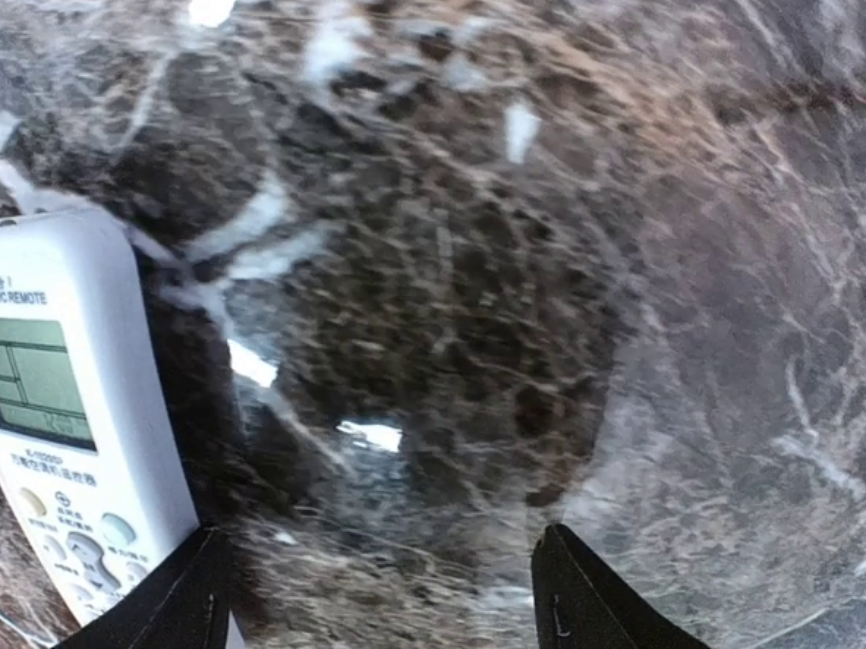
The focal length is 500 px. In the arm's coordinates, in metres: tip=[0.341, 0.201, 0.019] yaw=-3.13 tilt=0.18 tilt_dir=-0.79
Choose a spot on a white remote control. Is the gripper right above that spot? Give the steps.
White remote control: pixel (37, 290)
Spot straight below the gripper: (388, 535)
Offset right in the image ≈ -0.052 m
Offset up in the image ≈ 0.060 m
Image right, in the arm's axes = (cos(yaw), sin(yaw)) = (cos(-3.13), sin(-3.13)) = (-1.000, -0.012)
Image up, in the arm's axes = (-sin(yaw), cos(yaw)) = (0.012, -1.000)
Move = offset right × image right + offset up × image up = -0.052 × (-1.000, -0.012) + 0.060 × (0.012, -1.000) = (0.053, -0.059) m
Target = tip + move = (0.341, 0.201) + (0.053, -0.059) = (0.394, 0.142) m
Length of the move = √(0.053² + (-0.059)²) = 0.079 m
Lined up (within 0.02 m)? 0.079 ≥ 0.02, so no
